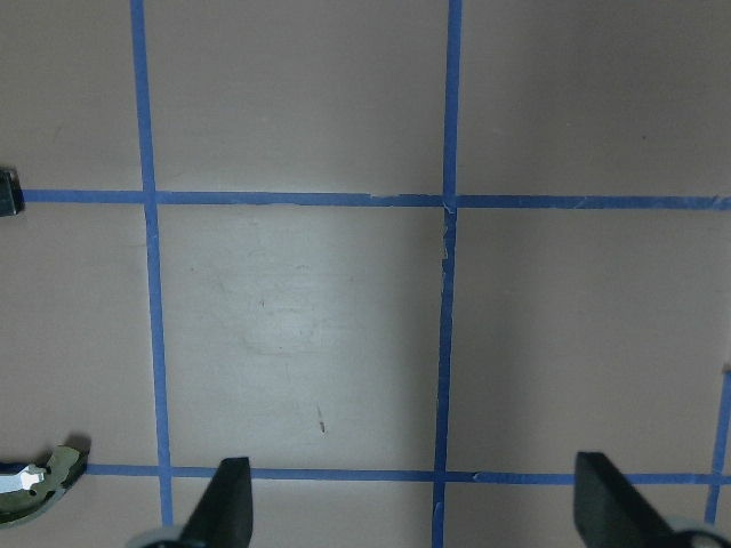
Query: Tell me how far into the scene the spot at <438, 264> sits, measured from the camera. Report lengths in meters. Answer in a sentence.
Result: Along the camera's viewing axis, the spot at <438, 264> is 0.430 meters out.
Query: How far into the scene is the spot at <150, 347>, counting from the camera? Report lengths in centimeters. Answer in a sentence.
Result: The spot at <150, 347> appears at a camera distance of 44.6 centimeters.
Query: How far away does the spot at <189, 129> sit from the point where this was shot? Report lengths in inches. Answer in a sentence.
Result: Along the camera's viewing axis, the spot at <189, 129> is 16.3 inches out.
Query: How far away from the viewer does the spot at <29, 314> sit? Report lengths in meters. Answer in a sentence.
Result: The camera is separated from the spot at <29, 314> by 0.442 meters.
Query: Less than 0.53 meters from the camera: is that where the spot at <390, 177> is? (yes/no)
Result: yes
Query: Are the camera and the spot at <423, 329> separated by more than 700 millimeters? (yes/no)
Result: no
